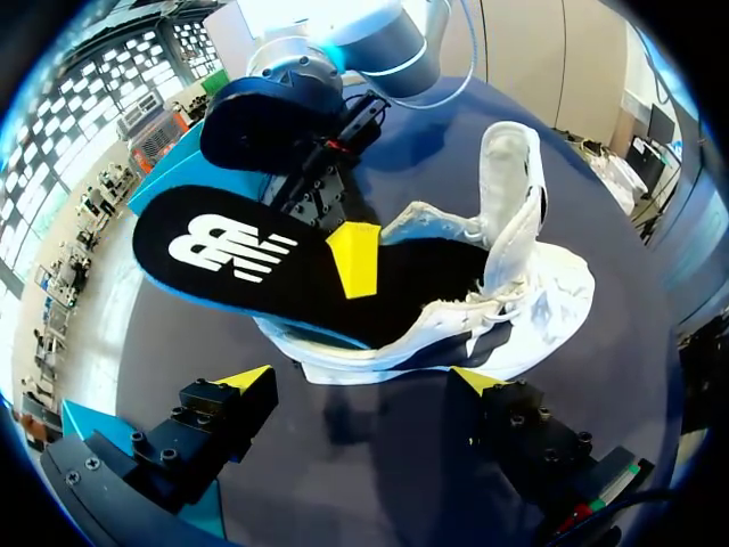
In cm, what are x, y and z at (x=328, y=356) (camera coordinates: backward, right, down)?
(-13.4, -2.0, 4.4)

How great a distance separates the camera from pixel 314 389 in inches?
8.08

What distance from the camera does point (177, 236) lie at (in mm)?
73

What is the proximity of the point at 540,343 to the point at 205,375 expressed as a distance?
1.131 ft

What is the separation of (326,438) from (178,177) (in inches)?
16.80

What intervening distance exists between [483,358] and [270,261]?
0.479ft

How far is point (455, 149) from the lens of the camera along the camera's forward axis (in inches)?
13.71

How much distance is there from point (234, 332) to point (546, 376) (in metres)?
0.338

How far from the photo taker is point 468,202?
0.281 meters

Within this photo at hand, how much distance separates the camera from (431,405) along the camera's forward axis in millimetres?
178

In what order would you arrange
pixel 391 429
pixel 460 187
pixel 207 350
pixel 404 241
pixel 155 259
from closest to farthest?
pixel 155 259
pixel 404 241
pixel 391 429
pixel 207 350
pixel 460 187

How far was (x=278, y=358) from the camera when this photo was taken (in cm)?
22.8

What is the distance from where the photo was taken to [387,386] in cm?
19.4

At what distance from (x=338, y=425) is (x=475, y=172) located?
0.368 m

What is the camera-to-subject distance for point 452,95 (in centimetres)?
50.0

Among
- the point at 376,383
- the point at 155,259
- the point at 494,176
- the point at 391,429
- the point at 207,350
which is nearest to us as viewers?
the point at 155,259

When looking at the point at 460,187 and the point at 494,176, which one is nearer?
the point at 494,176

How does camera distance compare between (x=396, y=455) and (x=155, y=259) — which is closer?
(x=155, y=259)

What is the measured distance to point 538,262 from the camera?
0.117 metres

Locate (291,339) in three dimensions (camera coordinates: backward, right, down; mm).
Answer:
(-138, -43, 36)

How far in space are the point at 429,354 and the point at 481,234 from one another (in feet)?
0.263

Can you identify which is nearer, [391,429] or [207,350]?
[391,429]

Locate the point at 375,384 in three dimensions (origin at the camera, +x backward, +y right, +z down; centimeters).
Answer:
(-19.8, 1.1, 9.3)
